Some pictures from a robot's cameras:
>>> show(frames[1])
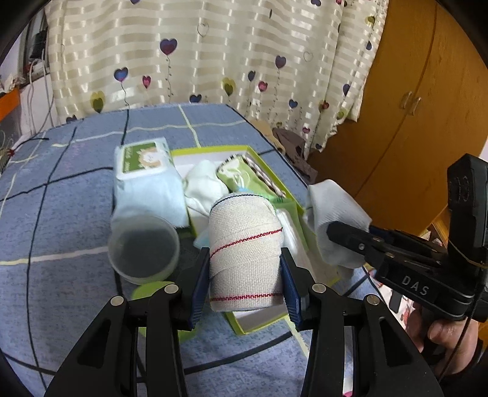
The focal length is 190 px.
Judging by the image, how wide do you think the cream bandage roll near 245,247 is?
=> 4.1 centimetres
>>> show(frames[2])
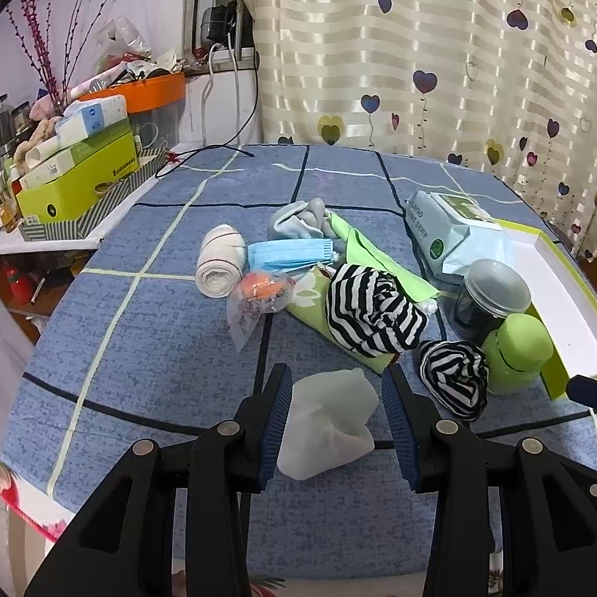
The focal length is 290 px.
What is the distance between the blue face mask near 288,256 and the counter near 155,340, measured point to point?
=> 14.9 centimetres
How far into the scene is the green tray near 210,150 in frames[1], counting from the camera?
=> 32.2 centimetres
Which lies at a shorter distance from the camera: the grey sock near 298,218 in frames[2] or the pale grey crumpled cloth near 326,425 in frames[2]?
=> the pale grey crumpled cloth
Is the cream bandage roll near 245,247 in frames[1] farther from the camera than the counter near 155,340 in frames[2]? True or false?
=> false
